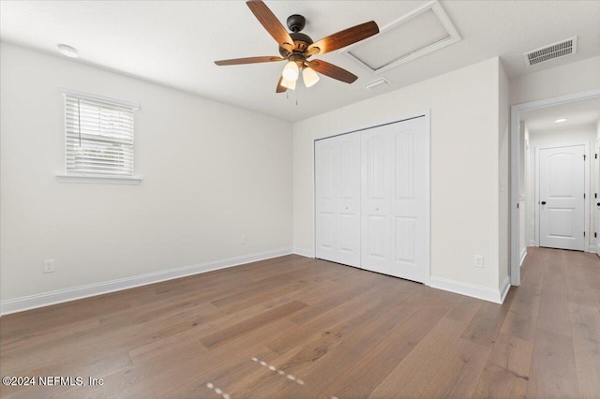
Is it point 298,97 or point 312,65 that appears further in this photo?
point 298,97

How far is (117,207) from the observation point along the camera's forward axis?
117 inches

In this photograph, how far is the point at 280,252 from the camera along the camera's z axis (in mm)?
4738

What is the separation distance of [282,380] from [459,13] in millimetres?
2969

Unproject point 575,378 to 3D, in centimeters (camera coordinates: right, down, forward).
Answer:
(164, 107, 149)

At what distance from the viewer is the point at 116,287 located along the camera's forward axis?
2.95 meters

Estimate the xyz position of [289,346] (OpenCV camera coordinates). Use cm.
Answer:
(-8, 109, 184)

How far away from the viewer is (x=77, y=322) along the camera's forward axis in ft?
7.23

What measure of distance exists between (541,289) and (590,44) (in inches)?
102

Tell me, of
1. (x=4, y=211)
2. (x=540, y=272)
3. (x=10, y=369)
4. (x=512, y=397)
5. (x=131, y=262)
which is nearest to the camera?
(x=512, y=397)

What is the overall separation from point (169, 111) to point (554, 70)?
467 centimetres

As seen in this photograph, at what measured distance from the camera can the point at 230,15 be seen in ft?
6.64

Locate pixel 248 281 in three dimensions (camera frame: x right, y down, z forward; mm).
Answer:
(-675, 1084, 3295)

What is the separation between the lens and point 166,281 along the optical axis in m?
3.29

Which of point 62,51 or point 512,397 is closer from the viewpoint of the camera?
point 512,397

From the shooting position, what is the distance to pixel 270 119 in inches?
181

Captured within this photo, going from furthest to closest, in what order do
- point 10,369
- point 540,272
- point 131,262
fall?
point 540,272
point 131,262
point 10,369

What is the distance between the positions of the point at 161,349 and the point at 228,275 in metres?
1.73

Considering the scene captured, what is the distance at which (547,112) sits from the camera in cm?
409

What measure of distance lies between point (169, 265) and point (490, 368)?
3.50 metres

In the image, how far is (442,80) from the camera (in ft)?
9.78

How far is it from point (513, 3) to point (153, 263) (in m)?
4.43
